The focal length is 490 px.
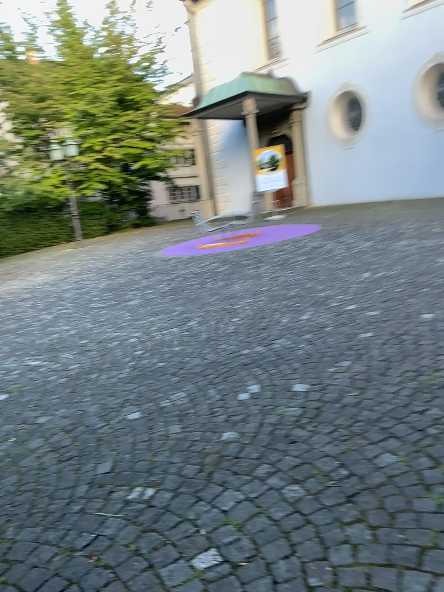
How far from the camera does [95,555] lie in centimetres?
190

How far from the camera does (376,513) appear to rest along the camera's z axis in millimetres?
1802

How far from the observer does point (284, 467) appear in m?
2.23

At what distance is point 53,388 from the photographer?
383cm

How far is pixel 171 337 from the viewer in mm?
4543

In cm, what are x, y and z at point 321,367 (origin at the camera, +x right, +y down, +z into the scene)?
(68, 53, 331)

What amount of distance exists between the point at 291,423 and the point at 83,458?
3.75 ft

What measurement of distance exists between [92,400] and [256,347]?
1316mm

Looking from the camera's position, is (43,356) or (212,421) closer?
(212,421)

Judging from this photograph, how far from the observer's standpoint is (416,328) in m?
3.69

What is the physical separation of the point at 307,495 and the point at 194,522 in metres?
0.47

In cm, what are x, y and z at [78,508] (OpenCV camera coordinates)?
(-64, 99, 222)

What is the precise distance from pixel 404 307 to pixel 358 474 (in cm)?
247

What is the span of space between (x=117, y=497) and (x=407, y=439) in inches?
53.1

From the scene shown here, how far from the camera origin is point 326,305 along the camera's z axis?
4.74m

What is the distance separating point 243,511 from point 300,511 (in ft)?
0.77

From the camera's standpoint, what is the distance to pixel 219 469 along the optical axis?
2.32 m

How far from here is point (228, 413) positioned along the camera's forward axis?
2.88m

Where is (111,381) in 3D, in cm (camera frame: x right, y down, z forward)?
(-84, 70, 374)
